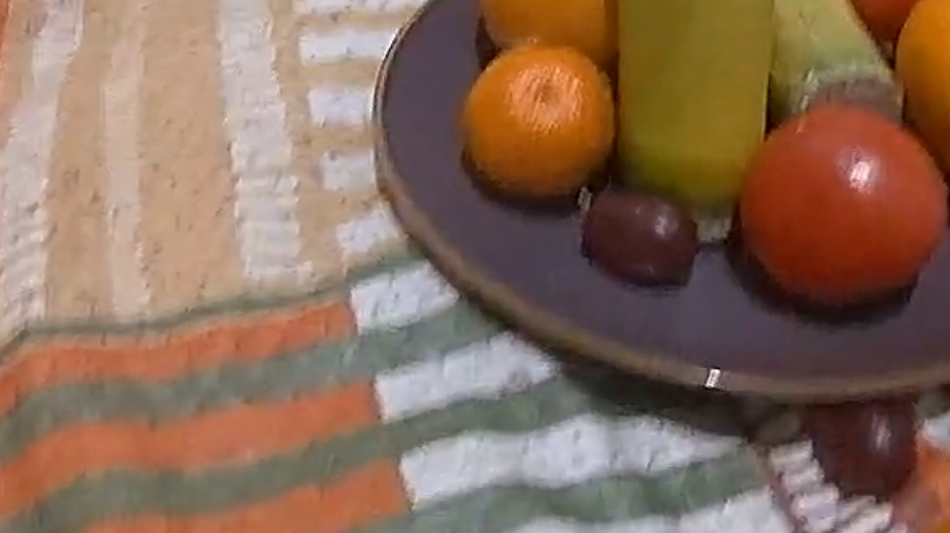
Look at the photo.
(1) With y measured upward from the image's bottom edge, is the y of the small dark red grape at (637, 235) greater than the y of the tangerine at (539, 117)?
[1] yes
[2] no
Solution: [2]
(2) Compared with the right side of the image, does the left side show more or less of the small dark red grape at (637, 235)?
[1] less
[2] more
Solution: [1]
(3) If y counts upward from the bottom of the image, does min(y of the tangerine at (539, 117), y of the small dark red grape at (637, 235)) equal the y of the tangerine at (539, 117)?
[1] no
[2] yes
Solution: [1]
